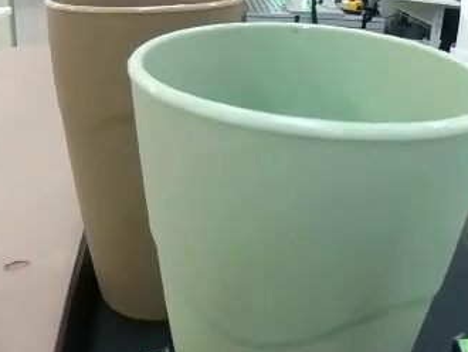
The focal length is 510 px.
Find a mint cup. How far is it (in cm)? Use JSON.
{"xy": [312, 263], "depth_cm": 9.5}
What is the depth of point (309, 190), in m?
0.086
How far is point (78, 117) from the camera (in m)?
0.193
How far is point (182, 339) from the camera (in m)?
0.126
